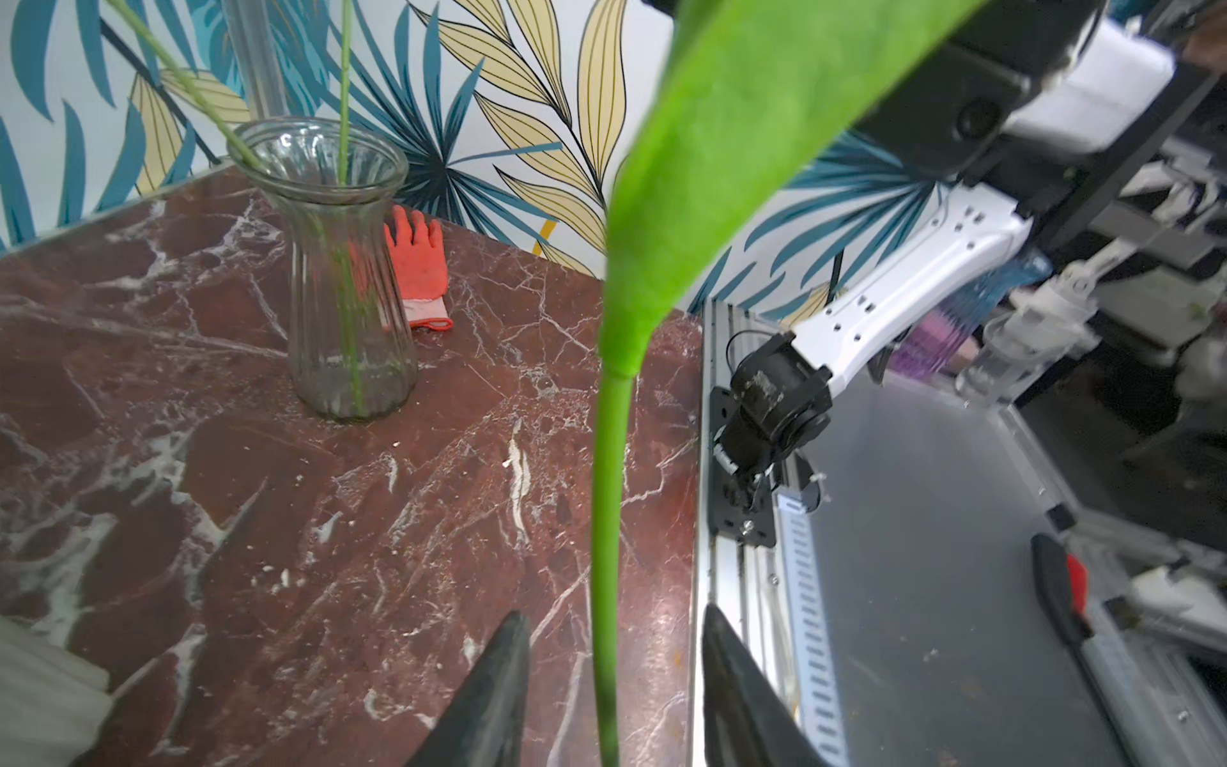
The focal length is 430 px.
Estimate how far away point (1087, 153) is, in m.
0.31
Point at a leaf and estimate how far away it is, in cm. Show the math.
Location: (602, 84)
Edge pixels: (578, 93), (625, 93)
Span in pixels = 625 - 578 = 47 px
Actual span: about 6.3 cm
Depth = focal length * actual span / span in pixels = 430 * 6.3 / 47 = 57.6 cm
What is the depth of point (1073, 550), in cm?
55.8
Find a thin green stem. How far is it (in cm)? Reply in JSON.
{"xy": [602, 507], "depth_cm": 7.0}
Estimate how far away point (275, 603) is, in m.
0.30
